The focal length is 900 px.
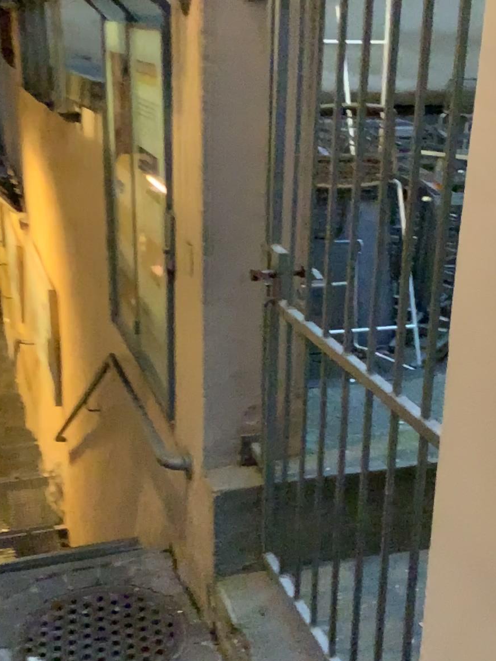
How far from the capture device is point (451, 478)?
1.31 metres

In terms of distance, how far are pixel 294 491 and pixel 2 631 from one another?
1035 mm

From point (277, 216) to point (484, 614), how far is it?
144 cm

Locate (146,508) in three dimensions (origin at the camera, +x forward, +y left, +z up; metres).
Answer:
(3.72, 0.42, -0.74)

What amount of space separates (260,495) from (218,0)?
145cm

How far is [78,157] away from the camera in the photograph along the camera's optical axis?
4.53 metres

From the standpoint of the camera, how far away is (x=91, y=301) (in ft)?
15.2

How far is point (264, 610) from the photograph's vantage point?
265 centimetres

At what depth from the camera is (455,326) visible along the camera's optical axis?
48.1 inches

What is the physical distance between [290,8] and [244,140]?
0.36 meters

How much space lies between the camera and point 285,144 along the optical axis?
2397 millimetres

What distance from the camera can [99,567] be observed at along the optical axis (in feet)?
10.6

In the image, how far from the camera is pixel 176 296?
9.43ft

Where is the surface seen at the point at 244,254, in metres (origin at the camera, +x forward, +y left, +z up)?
(2.55, 0.01, 0.22)

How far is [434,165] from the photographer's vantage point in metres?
1.63

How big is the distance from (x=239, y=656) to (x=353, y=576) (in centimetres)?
52

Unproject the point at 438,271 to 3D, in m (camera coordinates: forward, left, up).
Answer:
(1.66, -0.36, 0.11)

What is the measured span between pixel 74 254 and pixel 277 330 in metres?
2.33
